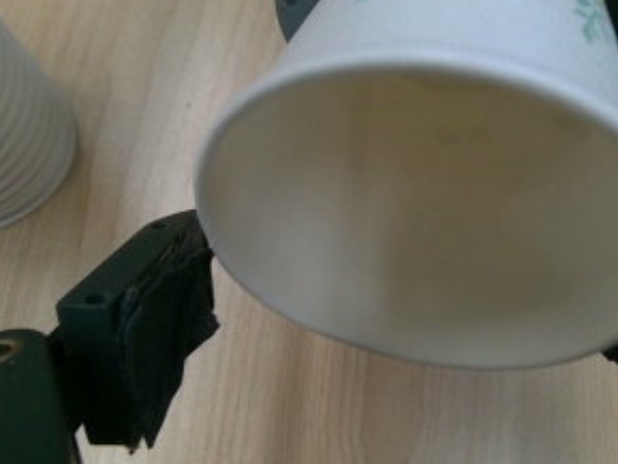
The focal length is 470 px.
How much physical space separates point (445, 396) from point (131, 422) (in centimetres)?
13.0

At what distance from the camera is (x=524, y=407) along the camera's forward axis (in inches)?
6.69

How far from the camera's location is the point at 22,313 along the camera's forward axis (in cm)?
17.1

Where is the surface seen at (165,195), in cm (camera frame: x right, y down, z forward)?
(-5.5, -1.4, 18.5)

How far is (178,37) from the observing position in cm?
20.4

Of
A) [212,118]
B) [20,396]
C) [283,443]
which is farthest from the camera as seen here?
[212,118]

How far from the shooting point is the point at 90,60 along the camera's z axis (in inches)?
7.82

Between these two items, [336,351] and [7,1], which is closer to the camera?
[336,351]

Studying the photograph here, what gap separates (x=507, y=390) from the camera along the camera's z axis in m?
0.171

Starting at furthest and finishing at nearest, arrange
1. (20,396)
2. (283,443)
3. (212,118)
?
1. (212,118)
2. (283,443)
3. (20,396)

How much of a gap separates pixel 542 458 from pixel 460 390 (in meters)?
0.039

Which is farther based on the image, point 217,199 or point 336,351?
point 336,351

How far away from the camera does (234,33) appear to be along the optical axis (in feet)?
0.675

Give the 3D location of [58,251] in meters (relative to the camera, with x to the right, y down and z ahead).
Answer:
(-0.091, 0.007, 0.177)

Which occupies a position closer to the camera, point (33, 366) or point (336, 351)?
point (33, 366)

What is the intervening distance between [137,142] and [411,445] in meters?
0.156

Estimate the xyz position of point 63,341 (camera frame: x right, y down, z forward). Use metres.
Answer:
(-0.034, 0.015, 0.067)

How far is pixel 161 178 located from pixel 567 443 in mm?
186

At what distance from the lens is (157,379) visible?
0.247 ft

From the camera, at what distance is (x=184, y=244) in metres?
0.081

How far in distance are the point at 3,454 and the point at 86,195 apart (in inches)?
5.84

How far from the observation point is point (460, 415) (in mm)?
168
